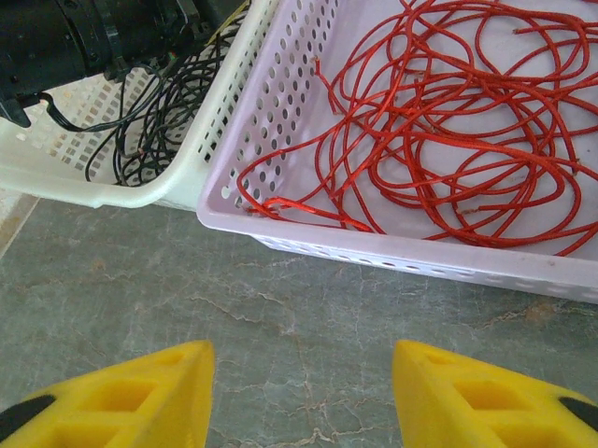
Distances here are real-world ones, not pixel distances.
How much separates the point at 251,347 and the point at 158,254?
13.7cm

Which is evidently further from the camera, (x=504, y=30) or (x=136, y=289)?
(x=136, y=289)

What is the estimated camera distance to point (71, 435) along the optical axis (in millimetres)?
59

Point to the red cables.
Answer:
(448, 122)

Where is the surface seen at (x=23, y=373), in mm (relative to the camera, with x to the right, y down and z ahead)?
(-266, 146, 346)

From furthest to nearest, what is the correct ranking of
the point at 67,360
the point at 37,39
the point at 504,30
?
the point at 67,360 → the point at 504,30 → the point at 37,39

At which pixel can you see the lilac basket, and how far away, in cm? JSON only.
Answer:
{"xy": [392, 246], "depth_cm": 16.9}

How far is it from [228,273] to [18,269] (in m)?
0.293

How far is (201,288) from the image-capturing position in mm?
305

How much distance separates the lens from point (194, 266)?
1.042ft

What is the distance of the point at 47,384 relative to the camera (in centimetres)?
32.8

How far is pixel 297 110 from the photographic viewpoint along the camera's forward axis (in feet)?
1.033

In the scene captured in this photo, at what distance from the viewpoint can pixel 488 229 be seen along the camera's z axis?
0.755 feet

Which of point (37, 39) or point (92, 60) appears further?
point (92, 60)

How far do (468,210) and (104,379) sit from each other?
0.227 meters

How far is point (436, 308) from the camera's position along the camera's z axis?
228mm

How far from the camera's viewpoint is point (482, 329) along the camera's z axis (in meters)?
0.214

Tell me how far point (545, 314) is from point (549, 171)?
0.278 feet

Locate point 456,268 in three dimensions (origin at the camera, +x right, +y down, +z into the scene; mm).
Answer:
(66, 20, 157)
